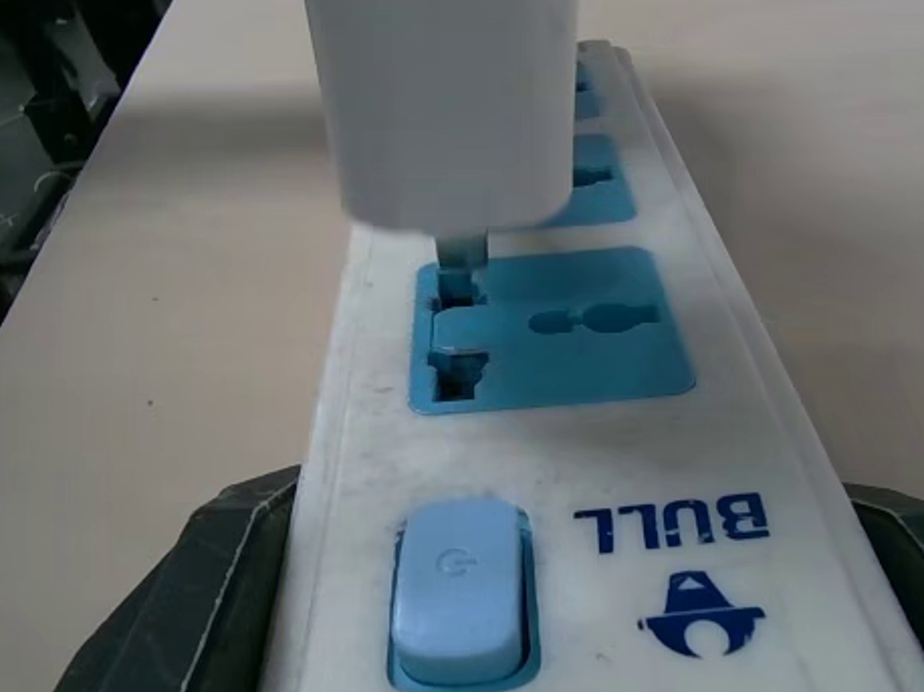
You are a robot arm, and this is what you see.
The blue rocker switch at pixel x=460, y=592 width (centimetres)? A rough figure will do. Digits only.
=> 1
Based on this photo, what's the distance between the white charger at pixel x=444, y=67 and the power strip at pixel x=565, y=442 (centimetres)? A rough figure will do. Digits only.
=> 4
